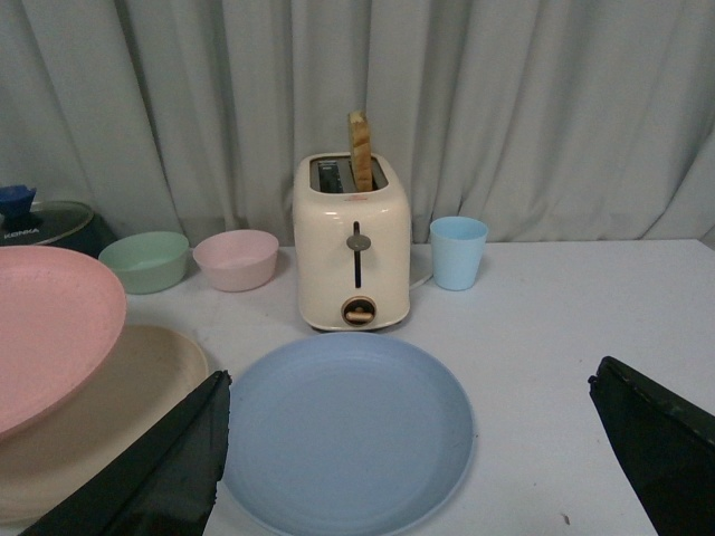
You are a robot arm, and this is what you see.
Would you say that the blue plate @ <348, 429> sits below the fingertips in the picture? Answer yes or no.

yes

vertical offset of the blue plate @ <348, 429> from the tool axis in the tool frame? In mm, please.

down 255 mm

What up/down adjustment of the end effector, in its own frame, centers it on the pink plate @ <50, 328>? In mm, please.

down 174 mm

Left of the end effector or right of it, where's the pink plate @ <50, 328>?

left

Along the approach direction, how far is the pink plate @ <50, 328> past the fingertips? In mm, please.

243 mm

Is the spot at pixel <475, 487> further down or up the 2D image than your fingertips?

down

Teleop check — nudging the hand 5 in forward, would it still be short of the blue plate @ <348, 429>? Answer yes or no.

yes

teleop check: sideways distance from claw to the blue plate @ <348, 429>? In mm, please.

left 18 mm

